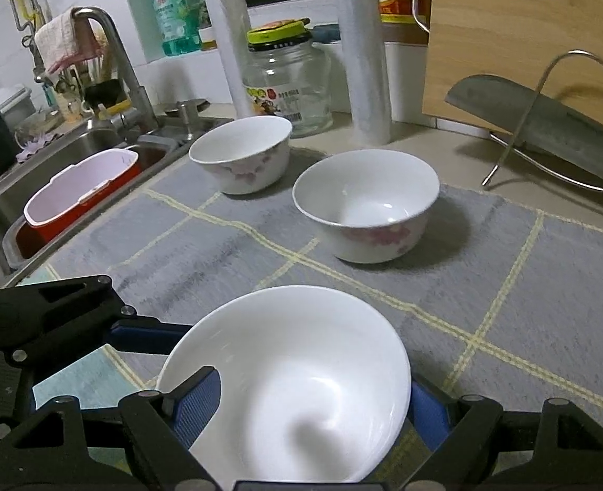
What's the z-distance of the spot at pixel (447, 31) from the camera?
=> 314 millimetres
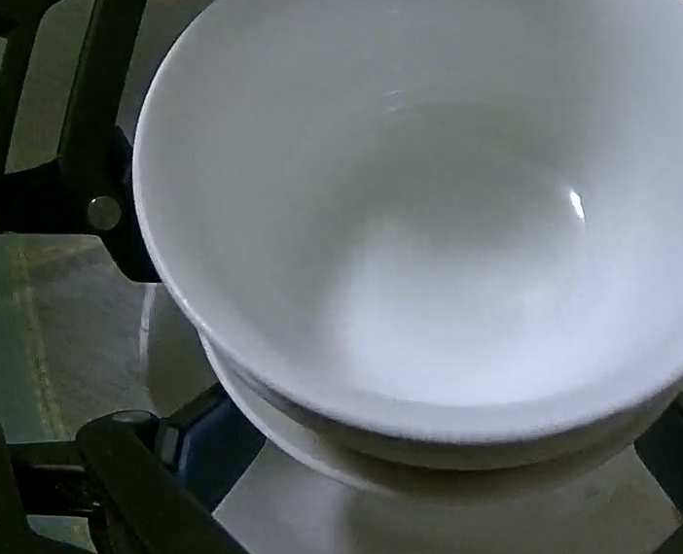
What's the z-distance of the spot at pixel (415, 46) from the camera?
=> 140 millimetres
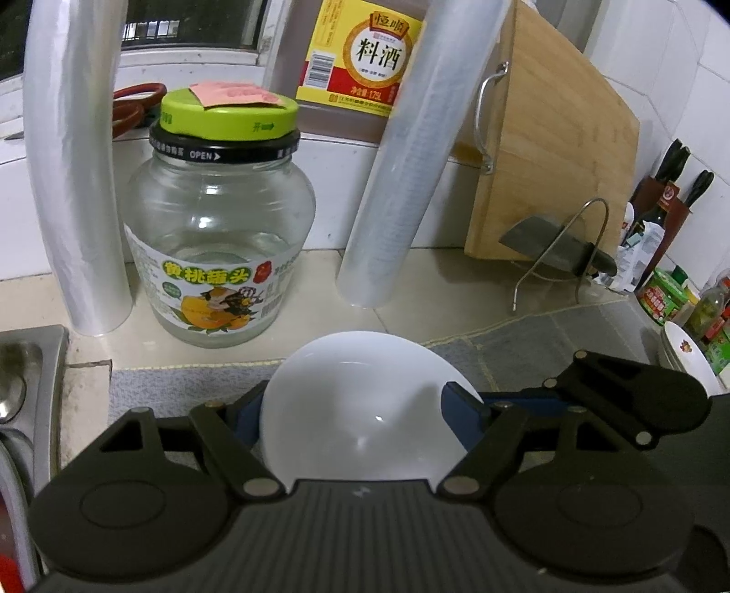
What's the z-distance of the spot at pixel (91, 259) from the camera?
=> 149 millimetres
